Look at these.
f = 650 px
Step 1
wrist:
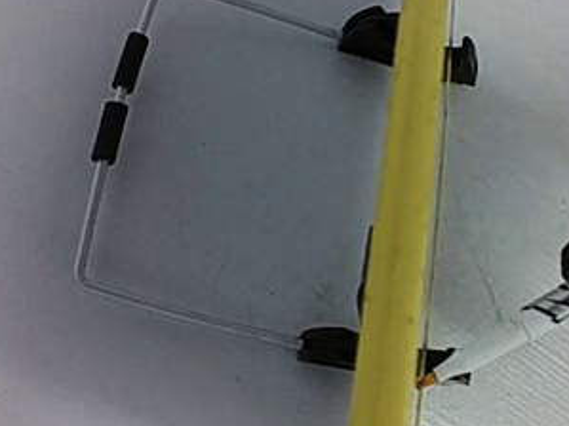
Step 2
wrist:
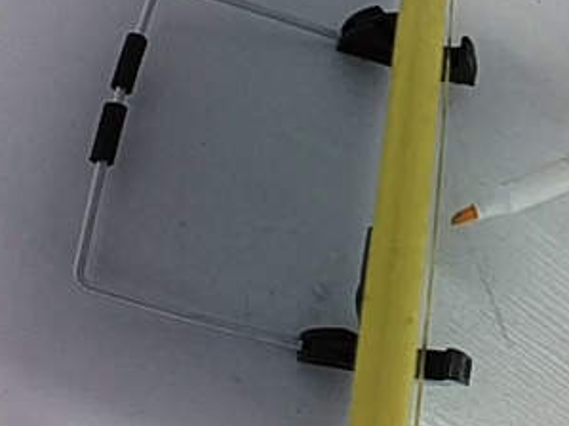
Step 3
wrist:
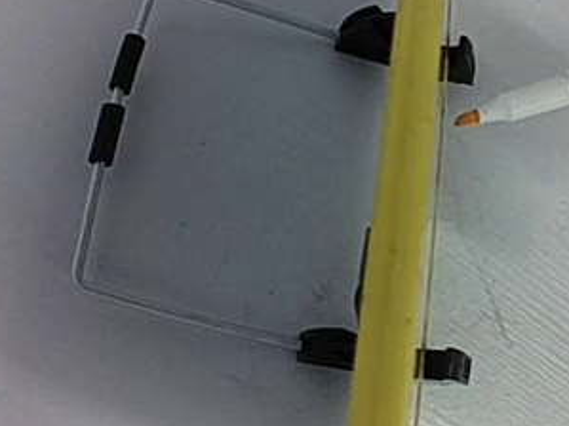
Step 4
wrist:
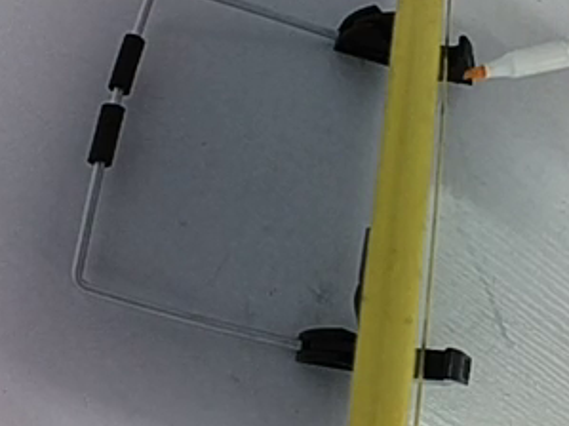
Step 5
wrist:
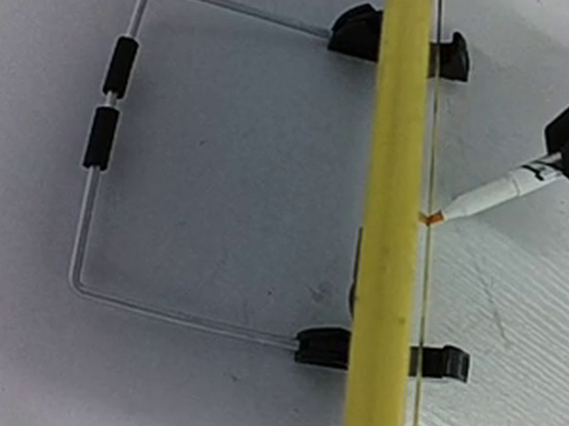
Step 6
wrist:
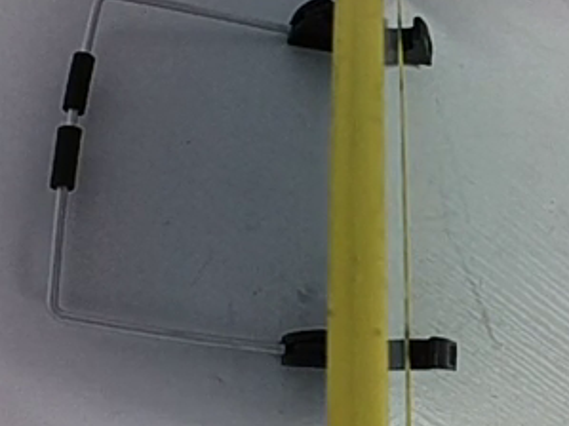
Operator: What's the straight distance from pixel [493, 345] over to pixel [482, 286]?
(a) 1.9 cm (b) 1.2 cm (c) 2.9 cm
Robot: c
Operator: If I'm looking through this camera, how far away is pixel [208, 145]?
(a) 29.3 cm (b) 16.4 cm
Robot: a
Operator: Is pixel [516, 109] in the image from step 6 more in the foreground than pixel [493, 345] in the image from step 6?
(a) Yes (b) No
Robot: b
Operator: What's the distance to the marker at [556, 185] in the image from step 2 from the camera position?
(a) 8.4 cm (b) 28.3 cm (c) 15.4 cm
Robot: c
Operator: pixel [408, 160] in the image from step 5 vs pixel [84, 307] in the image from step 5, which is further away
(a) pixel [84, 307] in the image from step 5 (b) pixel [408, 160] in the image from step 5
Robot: a
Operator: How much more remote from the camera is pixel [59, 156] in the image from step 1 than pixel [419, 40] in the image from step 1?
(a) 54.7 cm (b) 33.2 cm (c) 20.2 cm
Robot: c
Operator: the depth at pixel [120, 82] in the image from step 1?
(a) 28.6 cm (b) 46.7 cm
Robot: a
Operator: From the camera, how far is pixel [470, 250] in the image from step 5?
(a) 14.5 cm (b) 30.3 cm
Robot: b
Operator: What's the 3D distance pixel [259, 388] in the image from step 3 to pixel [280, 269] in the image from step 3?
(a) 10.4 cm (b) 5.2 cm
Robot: b
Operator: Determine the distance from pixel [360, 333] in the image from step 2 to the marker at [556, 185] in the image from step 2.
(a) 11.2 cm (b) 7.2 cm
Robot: a
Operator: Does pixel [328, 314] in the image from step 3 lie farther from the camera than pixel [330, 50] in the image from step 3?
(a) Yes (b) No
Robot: b
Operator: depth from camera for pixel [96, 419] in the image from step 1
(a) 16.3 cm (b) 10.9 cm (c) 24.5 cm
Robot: c
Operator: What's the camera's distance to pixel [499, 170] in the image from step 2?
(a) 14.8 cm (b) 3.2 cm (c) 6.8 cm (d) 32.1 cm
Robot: d
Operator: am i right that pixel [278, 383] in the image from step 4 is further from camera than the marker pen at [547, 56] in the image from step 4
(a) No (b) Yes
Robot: b
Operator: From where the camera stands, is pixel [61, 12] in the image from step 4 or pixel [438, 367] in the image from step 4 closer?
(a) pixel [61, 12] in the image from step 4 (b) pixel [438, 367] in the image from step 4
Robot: b
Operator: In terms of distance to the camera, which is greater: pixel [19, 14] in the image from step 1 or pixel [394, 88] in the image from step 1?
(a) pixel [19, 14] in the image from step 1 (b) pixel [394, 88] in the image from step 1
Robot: a
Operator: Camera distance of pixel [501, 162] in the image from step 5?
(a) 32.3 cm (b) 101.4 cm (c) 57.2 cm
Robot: a
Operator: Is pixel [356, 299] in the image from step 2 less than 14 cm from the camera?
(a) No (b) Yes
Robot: a
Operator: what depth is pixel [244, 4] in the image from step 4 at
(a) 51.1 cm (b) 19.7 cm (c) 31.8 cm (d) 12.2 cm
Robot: c
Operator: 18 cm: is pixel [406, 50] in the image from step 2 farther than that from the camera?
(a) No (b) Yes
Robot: a
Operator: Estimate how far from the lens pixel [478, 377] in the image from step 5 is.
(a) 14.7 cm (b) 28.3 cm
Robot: b
